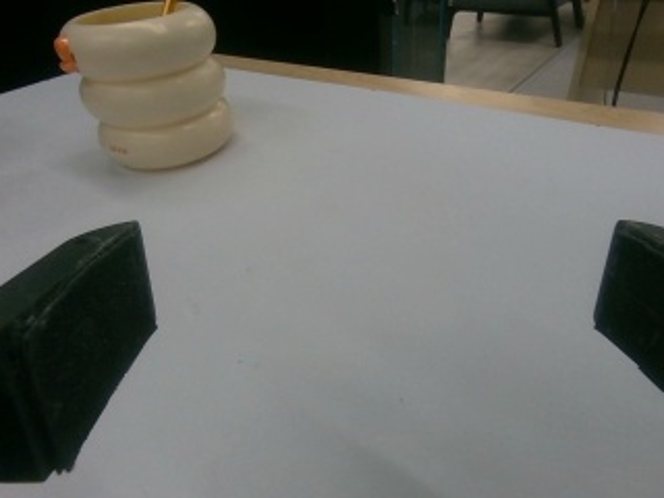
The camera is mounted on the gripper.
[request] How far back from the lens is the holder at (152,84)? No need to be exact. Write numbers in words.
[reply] two hundred ninety-seven millimetres
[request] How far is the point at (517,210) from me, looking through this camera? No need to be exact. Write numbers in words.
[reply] two hundred fifty-five millimetres
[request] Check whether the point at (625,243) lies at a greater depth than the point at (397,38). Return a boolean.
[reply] false
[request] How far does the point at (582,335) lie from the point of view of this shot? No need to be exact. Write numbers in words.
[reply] one hundred eighty millimetres
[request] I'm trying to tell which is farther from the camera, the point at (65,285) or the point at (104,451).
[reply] the point at (104,451)
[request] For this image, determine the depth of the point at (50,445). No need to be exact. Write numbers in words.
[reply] sixty-three millimetres
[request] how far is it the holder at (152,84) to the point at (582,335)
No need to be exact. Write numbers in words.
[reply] two hundred eighty-seven millimetres
